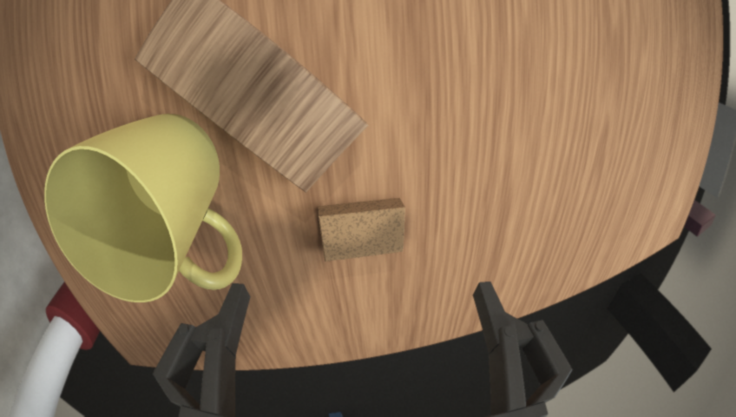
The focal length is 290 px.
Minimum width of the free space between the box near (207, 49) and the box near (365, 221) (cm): 2.1
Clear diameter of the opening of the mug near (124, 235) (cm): 8.9
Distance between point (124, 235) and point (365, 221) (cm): 17.9
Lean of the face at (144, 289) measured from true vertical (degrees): 1
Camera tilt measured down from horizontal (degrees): 60
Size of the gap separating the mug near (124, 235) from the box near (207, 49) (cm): 1.4
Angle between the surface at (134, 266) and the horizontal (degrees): 88
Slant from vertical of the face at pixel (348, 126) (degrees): 90
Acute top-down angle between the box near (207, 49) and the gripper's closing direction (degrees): 44
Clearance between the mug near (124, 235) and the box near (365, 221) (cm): 5.8
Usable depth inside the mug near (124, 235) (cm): 8.6
